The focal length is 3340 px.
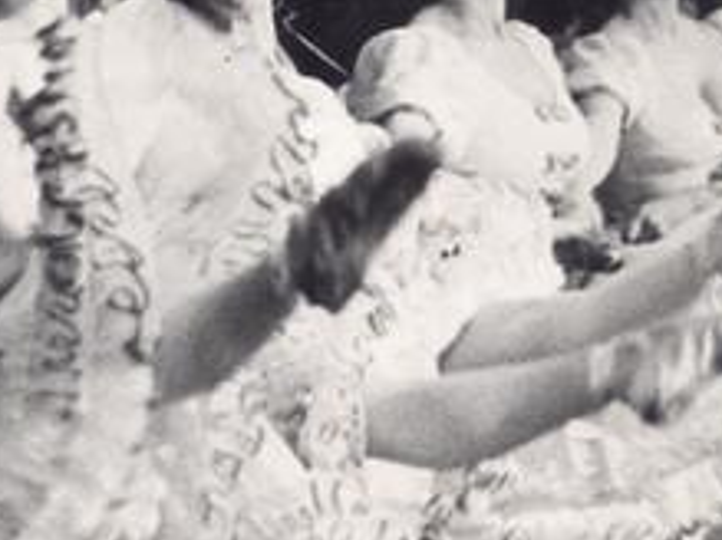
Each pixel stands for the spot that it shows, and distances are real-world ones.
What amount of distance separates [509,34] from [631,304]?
135 centimetres

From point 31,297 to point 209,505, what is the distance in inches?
16.7

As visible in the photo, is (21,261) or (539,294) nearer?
(21,261)

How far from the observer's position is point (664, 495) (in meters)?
6.18

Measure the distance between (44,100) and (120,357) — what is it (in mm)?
396

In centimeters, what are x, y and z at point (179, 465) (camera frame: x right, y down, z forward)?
(-27, 30, 503)

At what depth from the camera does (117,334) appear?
15.8 ft

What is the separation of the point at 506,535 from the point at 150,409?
145 centimetres

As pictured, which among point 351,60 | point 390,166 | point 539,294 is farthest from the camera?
point 351,60

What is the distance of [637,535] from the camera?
20.2ft

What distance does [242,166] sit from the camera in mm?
5936

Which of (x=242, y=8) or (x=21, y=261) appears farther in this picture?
(x=242, y=8)

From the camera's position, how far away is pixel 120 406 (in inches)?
188

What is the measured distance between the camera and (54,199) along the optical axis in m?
4.86

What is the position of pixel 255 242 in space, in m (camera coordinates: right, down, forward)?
(-0.18, -0.05, 5.85)

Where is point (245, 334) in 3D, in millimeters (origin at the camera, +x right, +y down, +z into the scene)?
(-167, 93, 4825)

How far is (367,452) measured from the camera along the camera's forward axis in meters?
5.46

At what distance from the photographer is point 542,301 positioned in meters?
6.11

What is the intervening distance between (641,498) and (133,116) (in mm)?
1177

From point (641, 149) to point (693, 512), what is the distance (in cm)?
127

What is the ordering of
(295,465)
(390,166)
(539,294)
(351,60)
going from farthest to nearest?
(351,60)
(539,294)
(295,465)
(390,166)

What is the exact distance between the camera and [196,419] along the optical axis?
198 inches

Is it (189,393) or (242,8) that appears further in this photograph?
(242,8)
